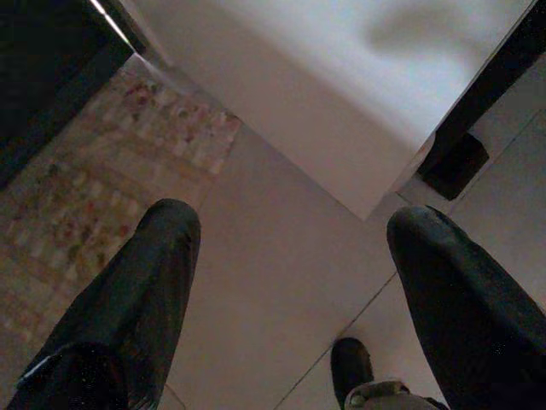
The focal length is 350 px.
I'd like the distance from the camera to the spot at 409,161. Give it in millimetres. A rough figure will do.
307
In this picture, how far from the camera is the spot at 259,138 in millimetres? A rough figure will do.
729
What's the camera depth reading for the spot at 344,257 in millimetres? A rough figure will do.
648
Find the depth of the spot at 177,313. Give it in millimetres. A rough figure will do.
83
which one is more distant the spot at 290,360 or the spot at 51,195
spot at 51,195
